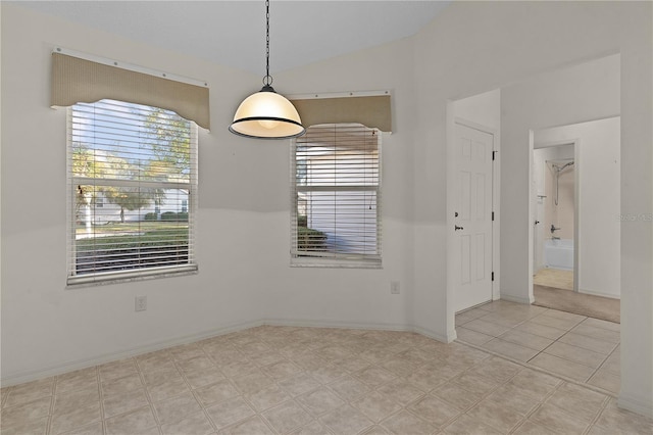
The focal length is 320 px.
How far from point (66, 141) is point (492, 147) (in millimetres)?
4435

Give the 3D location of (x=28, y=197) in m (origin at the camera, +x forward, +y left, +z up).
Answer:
(2.33, 2.15, 0.14)

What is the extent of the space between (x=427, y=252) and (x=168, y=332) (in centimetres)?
249

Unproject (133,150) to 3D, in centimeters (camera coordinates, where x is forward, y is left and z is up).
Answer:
(277, 166, 57)

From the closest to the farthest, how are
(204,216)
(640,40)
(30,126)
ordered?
1. (640,40)
2. (30,126)
3. (204,216)

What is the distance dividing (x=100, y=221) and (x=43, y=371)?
1152 millimetres

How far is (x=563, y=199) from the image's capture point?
271 inches

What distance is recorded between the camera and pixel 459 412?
1934mm

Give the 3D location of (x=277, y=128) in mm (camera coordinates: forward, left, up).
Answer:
(2211, 338, 611)

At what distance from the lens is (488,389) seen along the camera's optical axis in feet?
7.11

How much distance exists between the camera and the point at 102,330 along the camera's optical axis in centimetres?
261

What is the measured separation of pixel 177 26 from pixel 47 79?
3.36 ft

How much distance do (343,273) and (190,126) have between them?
6.79 ft

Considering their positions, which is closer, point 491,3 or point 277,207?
point 491,3

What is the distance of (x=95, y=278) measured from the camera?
2.61 m

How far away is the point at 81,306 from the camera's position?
2533mm

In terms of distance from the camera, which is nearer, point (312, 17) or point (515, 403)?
point (515, 403)

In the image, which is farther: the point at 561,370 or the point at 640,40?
the point at 561,370

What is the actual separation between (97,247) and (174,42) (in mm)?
1848

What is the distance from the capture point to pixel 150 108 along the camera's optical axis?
9.33 ft

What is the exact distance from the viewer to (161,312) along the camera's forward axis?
2.89 m

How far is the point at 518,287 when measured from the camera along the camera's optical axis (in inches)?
163

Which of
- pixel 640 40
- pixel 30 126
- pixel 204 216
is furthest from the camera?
pixel 204 216
